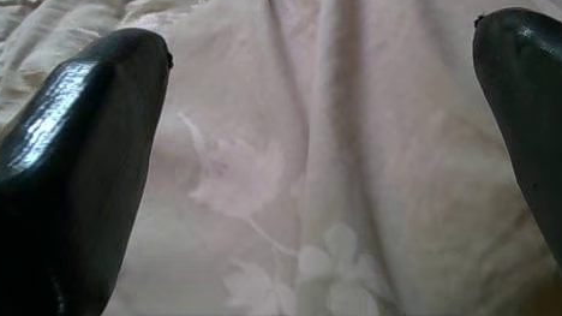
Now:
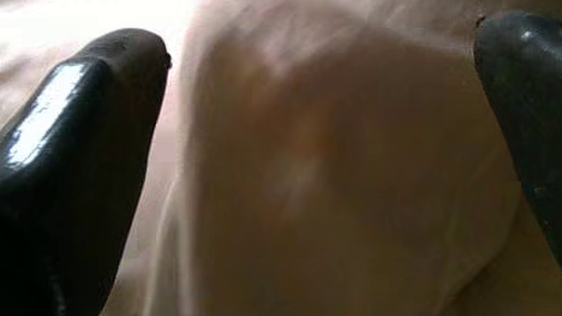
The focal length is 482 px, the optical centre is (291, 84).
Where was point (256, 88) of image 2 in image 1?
out of view
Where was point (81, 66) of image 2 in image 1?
on the gripper
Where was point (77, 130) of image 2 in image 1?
on the gripper
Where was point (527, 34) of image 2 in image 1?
on the gripper
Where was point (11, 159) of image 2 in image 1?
on the gripper
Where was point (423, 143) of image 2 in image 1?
out of view
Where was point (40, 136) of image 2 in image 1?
on the gripper
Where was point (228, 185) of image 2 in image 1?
out of view
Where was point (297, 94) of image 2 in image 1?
out of view
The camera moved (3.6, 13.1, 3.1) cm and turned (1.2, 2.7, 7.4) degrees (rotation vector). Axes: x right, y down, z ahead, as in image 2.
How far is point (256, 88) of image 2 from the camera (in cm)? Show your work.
In image 1: out of view, so can't triangulate
Depth by eye ≈ 12.9 cm
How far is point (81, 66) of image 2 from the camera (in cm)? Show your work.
In image 1: it moves with the camera, so can't triangulate
Depth by eye ≈ 7.1 cm
